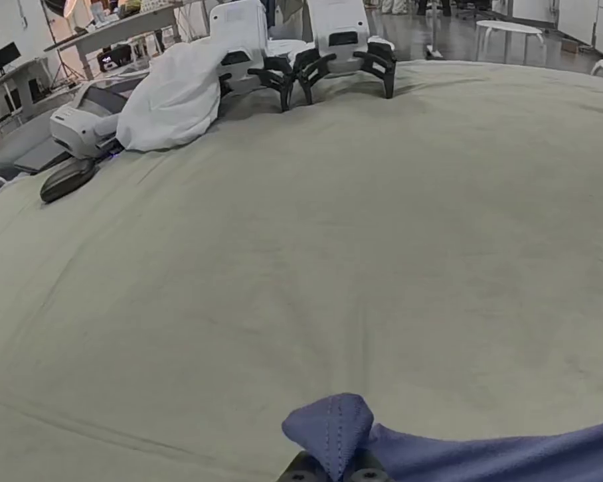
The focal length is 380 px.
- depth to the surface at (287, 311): 22.6 centimeters.
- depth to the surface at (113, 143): 53.2 centimeters.
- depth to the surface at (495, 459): 12.2 centimeters.
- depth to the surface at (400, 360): 18.5 centimeters.
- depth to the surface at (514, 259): 22.9 centimeters.
